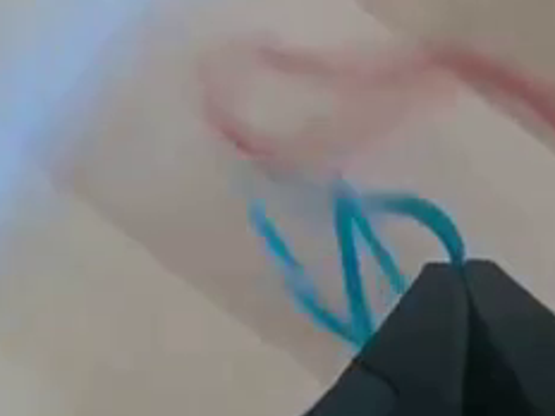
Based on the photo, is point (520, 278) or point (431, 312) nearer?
point (431, 312)

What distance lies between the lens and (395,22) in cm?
22.0

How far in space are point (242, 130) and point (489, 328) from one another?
0.501 ft

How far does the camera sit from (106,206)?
0.236 metres

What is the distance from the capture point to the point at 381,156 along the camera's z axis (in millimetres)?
224

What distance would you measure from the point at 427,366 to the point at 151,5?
0.181m

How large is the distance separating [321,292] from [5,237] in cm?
9.4

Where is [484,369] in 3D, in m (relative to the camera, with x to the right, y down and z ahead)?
(0.023, 0.018, 0.085)

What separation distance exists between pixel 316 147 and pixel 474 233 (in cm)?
5.2

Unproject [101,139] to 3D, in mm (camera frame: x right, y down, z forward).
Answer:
(-50, -20, 234)

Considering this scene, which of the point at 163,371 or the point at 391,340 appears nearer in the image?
the point at 391,340

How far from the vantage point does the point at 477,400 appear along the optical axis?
0.292 ft

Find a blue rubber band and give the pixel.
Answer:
[352,261]

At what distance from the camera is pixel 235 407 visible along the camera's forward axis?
237 millimetres

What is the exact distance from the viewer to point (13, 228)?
0.240 meters

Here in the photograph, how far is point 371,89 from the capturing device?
223 mm

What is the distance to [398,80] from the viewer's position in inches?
8.71
